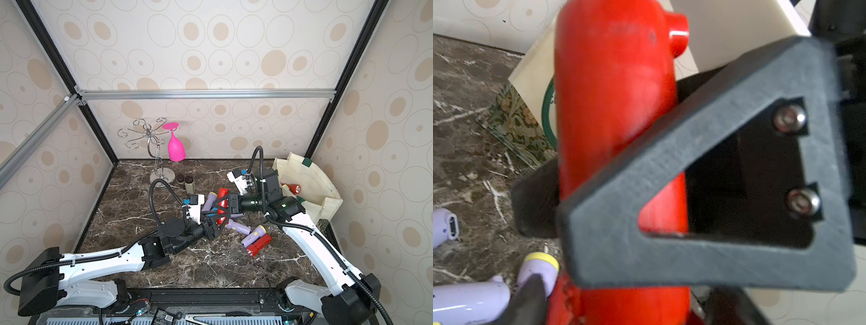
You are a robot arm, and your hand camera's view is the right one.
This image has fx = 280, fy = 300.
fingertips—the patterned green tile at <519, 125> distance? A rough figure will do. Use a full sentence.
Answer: The Euclidean distance from the gripper fingertips to the patterned green tile at <519, 125> is 43 centimeters.
